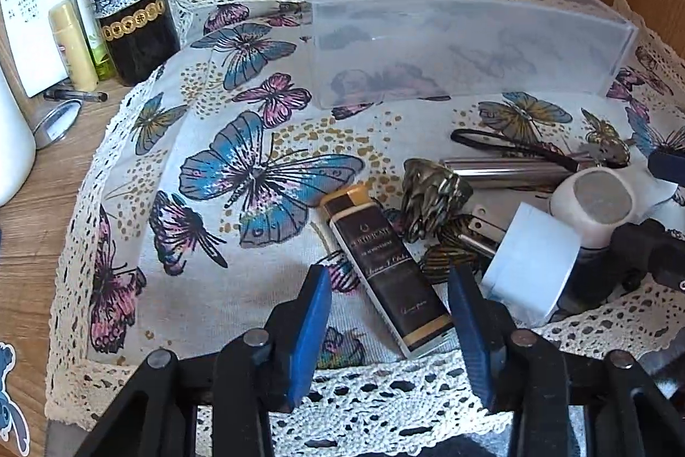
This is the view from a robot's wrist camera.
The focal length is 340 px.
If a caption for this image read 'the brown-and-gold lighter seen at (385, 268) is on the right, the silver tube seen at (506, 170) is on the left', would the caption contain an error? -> Yes.
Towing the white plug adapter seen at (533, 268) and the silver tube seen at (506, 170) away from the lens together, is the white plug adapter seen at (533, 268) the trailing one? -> Yes.
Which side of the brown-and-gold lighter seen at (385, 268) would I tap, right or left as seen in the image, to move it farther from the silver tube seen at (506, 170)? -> Right.
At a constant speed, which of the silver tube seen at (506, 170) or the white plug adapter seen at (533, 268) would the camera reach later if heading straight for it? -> The silver tube.
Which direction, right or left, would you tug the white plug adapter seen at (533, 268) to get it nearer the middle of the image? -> Left.
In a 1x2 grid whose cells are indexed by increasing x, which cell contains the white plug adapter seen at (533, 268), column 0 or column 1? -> Column 1.
